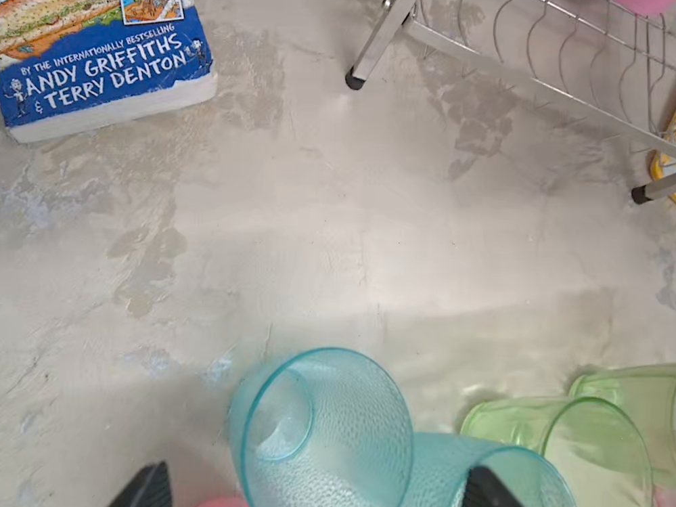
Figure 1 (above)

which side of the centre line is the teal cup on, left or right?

Right

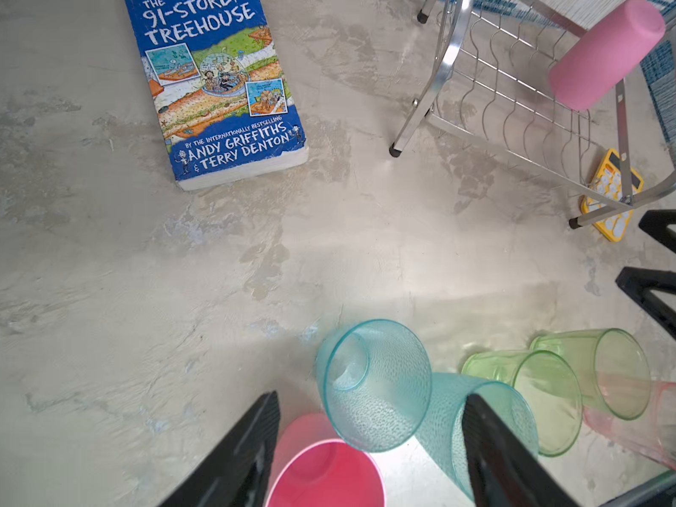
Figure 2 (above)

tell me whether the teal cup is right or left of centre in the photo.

Right

